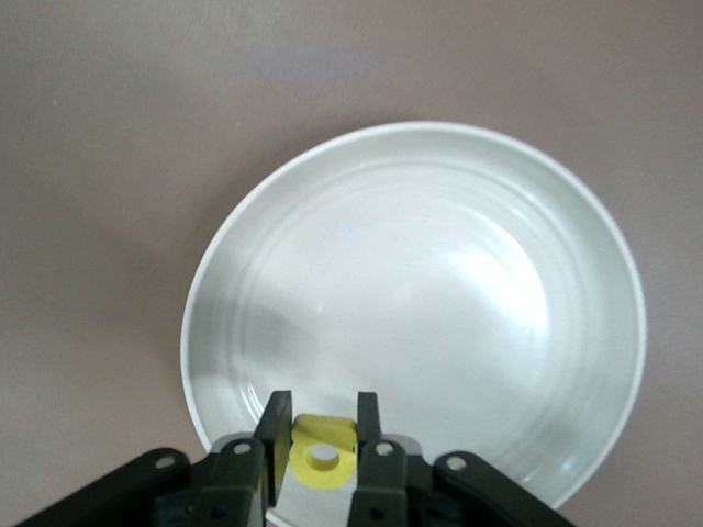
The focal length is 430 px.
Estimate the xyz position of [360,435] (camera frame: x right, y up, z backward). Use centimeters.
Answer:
(0.2, -5.2, -12.8)

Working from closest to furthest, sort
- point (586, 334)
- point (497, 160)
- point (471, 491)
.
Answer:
point (471, 491)
point (497, 160)
point (586, 334)

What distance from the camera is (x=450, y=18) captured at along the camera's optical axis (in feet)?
0.58

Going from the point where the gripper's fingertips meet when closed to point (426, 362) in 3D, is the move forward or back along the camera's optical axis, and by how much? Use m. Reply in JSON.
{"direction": "forward", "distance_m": 0.036}

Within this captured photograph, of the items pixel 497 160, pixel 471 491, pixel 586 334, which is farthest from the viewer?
pixel 586 334

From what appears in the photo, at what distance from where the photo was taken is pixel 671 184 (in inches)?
7.62

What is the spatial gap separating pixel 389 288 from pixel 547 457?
0.374 feet

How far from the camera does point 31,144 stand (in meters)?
0.18

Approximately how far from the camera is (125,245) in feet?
0.62

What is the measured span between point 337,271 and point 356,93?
0.08m

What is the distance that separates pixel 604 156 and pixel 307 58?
5.44 inches

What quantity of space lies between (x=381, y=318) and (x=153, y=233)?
0.11m

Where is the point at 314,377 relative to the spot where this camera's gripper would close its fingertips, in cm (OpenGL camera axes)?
(-0.8, 0.7, -3.5)

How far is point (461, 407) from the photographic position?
0.673 ft

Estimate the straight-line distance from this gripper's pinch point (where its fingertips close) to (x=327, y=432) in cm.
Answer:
2.7

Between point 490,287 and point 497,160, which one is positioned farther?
point 490,287

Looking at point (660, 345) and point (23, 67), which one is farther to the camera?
point (660, 345)

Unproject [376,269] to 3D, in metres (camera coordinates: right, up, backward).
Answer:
(0.010, -0.002, -0.190)

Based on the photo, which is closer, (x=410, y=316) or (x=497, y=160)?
(x=497, y=160)

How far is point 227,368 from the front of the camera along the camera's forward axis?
192mm

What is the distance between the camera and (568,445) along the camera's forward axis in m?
0.20

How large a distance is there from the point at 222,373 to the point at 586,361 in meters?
0.17

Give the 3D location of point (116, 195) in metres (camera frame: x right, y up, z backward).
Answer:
(-0.104, 0.030, -0.185)

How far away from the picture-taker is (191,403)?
0.18 meters

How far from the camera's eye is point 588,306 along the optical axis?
0.19 meters

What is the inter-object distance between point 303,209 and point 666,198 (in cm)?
16.6

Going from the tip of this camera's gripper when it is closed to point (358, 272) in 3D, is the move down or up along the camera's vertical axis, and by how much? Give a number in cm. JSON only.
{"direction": "up", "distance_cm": 5.6}
